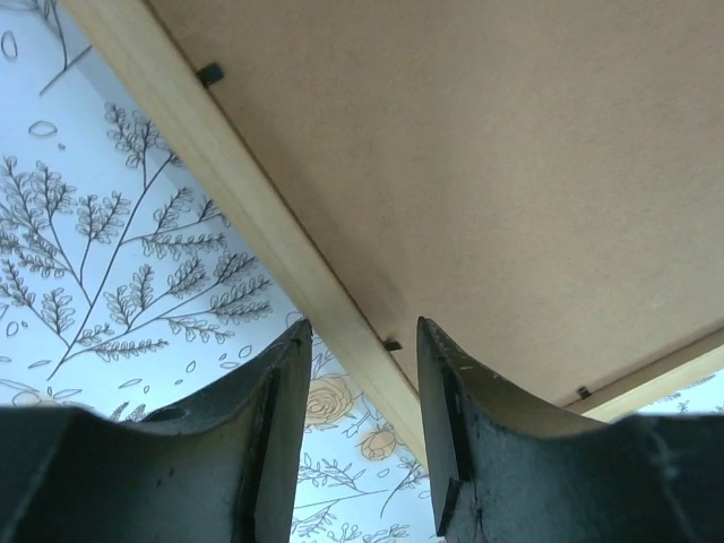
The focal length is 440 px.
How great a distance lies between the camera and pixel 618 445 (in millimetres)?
36

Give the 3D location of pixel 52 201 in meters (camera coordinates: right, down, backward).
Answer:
(-0.095, -0.021, -0.132)

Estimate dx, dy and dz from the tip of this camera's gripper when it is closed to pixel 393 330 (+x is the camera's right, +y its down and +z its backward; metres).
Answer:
(0.011, 0.002, -0.019)

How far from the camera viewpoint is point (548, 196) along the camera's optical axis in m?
0.15

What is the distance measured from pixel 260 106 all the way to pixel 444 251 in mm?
75

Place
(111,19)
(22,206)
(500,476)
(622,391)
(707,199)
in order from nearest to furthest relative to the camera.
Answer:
(500,476)
(111,19)
(22,206)
(707,199)
(622,391)

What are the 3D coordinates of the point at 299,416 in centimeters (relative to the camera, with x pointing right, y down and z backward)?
(-1.9, 3.8, -11.8)

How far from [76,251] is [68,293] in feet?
0.05

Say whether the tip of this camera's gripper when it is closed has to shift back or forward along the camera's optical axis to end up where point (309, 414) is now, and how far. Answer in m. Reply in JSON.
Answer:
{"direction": "forward", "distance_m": 0.039}

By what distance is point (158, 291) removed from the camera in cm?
15.1

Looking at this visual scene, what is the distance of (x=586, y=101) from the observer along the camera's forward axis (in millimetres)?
136

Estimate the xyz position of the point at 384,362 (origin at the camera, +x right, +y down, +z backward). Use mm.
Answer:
(6, 34, -167)

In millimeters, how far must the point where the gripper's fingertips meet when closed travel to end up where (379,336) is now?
21

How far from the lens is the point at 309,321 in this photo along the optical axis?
0.15 m

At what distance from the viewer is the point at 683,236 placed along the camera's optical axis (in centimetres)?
16.5

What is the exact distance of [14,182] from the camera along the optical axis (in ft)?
0.42

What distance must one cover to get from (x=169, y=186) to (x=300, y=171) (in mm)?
41

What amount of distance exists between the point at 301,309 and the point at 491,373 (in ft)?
0.24

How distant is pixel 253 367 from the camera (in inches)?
3.96

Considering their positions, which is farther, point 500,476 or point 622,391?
point 622,391

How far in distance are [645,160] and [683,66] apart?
0.03 meters

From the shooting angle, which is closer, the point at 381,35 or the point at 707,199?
the point at 381,35

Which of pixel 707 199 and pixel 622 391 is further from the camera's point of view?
pixel 622 391

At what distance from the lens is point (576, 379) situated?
19.3 cm

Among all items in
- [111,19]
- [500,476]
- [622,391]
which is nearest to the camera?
[500,476]

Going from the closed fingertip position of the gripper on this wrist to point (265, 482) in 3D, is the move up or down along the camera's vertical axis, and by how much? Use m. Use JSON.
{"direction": "down", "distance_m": 0.018}

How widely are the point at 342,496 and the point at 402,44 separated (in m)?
0.20
